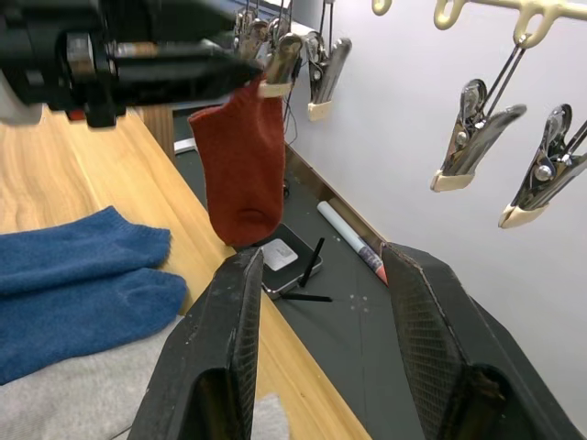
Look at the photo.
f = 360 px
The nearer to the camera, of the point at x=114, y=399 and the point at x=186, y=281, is the point at x=114, y=399.
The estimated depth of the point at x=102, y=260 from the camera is 324 mm.
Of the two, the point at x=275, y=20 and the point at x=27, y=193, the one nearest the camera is the point at x=275, y=20.
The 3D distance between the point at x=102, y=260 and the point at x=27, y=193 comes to 170 mm.
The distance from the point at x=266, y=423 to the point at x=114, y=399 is 111 mm.
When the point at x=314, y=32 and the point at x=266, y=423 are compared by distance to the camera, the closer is the point at x=314, y=32.
